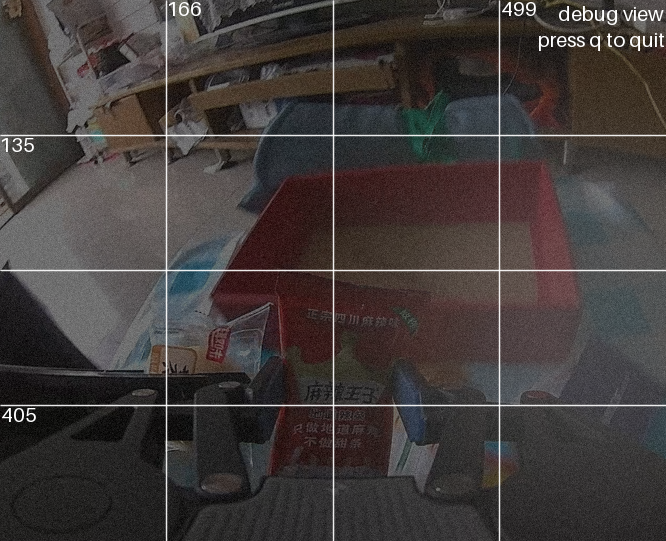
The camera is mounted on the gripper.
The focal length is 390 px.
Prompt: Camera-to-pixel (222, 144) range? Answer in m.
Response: 1.229 m

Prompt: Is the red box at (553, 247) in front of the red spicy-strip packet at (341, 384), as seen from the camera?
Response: no

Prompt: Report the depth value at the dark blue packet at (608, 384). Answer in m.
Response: 0.209 m

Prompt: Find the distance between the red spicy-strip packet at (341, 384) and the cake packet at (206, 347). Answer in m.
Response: 0.090 m

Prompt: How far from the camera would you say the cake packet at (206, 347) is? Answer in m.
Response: 0.191 m

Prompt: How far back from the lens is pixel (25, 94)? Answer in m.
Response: 1.949 m

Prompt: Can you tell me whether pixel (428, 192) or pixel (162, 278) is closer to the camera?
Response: pixel (428, 192)

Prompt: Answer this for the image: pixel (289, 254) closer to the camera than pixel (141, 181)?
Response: yes

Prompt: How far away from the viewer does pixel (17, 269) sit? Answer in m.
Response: 1.436 m

